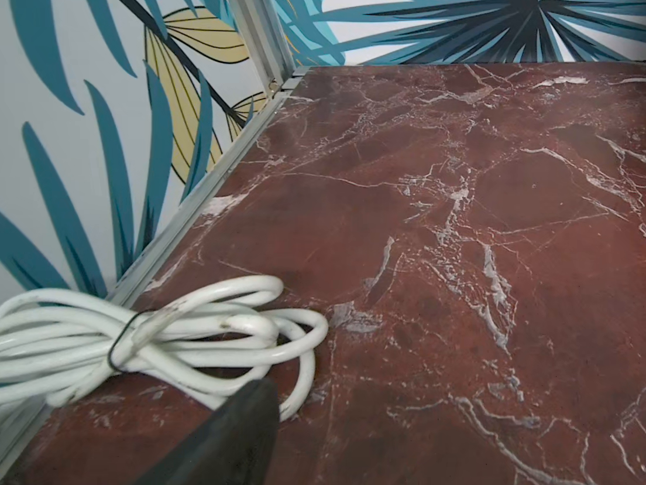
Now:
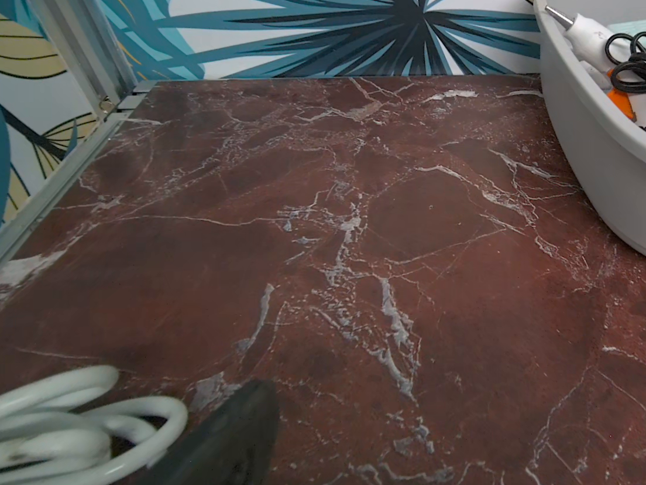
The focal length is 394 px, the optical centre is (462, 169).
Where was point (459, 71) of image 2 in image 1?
[571, 58]
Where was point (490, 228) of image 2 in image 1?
[592, 211]
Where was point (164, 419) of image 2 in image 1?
[311, 327]
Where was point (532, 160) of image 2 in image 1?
[643, 149]
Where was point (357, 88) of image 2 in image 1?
[471, 73]
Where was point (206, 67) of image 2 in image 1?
[347, 55]
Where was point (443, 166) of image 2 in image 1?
[549, 149]
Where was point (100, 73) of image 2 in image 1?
[271, 59]
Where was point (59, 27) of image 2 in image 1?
[246, 23]
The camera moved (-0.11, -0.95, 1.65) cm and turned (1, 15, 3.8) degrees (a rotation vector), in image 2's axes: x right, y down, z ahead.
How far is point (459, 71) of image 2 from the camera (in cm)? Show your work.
Match in image 1: (571, 58)
Lens distortion: small, but non-square pixels can throw off triangulation
Depth by eye: about 46.3 cm
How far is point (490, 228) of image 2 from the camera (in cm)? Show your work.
Match in image 1: (592, 211)
Lens distortion: small
With the camera's turn undone = (592, 211) rotated by (-1, -15, -3.8) degrees = (487, 211)
Shift in y = 211 - 228 = -17 px
Pixels from centre = 211 - 169 = 42 px
Depth = (focal length * move down - pixels from centre * move ahead) / shift = (394 * (-0.95) - 42 * 1.65) / (-17) = (-374.3 - 69.3) / (-17) = -443.6 / (-17) = 26.1 cm
